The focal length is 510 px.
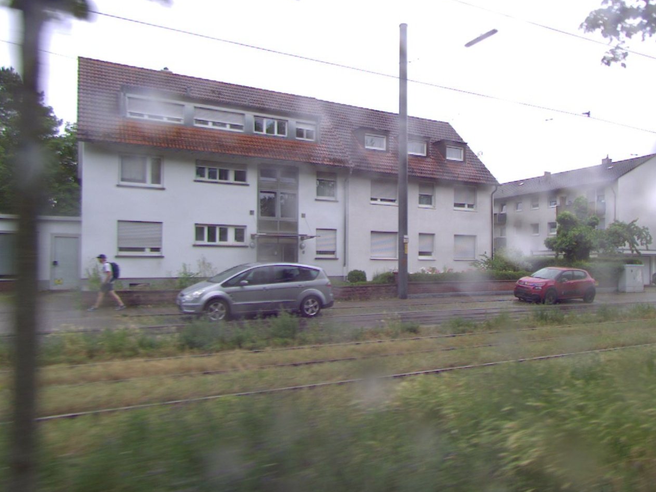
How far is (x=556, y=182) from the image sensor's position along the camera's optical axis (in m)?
50.0

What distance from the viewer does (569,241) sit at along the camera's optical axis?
29.4 meters

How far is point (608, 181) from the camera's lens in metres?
45.2

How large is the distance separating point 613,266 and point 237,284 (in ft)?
74.8

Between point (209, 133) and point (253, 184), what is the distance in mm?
2942

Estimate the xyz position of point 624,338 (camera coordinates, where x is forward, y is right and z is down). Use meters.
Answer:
(10.05, 6.11, 1.83)

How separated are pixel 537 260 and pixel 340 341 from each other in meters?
29.0

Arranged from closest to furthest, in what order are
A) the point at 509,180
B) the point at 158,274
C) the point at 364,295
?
1. the point at 364,295
2. the point at 158,274
3. the point at 509,180

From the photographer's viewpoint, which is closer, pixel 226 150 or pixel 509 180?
pixel 226 150

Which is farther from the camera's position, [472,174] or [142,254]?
[472,174]

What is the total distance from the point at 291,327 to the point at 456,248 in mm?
21121

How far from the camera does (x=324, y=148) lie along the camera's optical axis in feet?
87.5

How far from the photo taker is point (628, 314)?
1478 cm

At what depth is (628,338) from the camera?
32.9 feet

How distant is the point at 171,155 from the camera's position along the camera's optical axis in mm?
23417

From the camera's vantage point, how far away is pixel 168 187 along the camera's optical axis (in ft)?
76.5

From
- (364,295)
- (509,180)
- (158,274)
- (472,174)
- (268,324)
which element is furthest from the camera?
(509,180)

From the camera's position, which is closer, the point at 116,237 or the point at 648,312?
the point at 648,312

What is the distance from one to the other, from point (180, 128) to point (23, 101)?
22.9 m

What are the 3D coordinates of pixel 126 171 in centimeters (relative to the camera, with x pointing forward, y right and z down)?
(2306, -858, -306)

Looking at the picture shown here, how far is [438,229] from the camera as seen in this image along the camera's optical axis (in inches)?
1151

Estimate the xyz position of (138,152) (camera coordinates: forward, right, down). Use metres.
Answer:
(23.01, -8.09, -3.84)

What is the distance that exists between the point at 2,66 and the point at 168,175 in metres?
22.2
